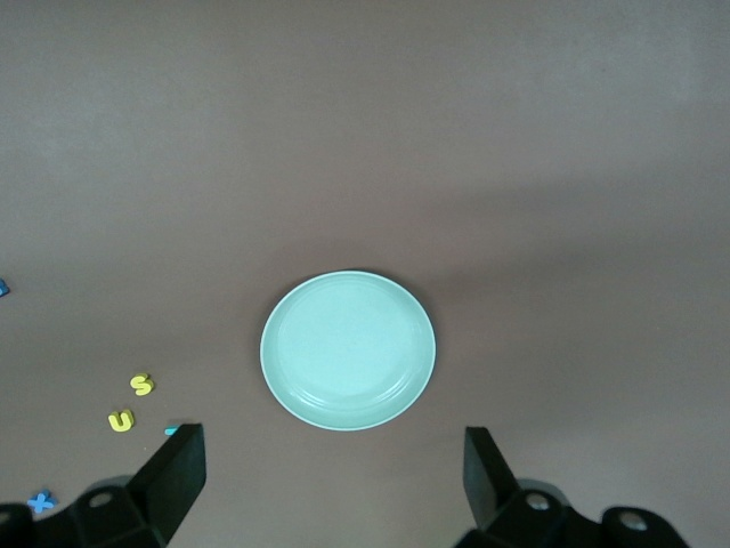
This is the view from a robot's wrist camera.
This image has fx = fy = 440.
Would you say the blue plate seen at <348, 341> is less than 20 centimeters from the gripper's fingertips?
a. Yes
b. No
b.
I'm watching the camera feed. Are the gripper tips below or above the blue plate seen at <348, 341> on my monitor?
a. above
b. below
b.
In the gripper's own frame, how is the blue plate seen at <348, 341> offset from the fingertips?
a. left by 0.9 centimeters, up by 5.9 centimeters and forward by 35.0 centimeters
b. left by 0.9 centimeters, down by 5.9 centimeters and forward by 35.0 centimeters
b.
